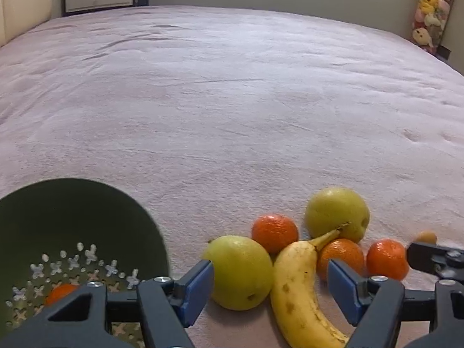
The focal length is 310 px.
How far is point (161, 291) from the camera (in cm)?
9.4
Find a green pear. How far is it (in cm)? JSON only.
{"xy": [334, 207], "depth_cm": 30.2}
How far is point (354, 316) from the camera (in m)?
0.100
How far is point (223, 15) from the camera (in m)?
1.127
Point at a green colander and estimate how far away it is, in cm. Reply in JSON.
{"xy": [58, 232], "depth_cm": 24.6}
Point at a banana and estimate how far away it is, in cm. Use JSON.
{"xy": [304, 326], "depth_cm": 23.0}
